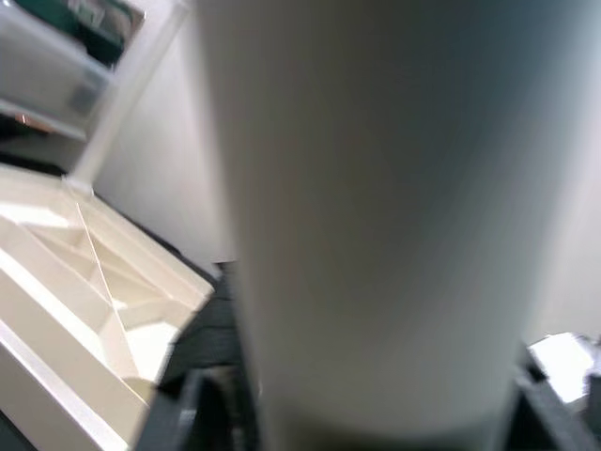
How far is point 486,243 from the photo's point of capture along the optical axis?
5.1 centimetres

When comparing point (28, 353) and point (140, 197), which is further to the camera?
point (140, 197)

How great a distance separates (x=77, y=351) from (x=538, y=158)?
31.5cm

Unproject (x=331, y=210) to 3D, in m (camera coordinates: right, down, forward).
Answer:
(0.003, -0.002, 0.050)

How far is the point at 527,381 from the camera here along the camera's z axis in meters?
0.069

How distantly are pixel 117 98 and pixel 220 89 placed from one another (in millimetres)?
661

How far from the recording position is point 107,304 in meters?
0.380

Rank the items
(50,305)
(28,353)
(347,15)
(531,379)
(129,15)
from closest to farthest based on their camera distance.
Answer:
(347,15), (531,379), (28,353), (50,305), (129,15)

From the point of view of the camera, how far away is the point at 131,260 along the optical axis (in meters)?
0.529

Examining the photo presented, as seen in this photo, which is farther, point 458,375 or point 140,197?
point 140,197

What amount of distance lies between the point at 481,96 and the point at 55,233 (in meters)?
0.538

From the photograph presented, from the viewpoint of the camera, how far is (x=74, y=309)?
35.9 cm

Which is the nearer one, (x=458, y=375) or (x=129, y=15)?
(x=458, y=375)

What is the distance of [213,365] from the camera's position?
7.0 cm

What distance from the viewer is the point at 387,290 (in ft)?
0.174

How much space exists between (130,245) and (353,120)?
0.575m

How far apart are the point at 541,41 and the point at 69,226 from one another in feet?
1.902

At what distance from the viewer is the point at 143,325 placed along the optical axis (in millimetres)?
412

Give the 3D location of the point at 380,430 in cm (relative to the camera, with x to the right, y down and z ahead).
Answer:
(1.2, 3.3, 6.4)

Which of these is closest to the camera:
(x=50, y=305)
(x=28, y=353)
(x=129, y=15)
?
(x=28, y=353)

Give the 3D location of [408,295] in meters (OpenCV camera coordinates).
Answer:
(0.014, 0.009, 0.053)

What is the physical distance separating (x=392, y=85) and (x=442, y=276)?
0.083 feet

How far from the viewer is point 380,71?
43 millimetres
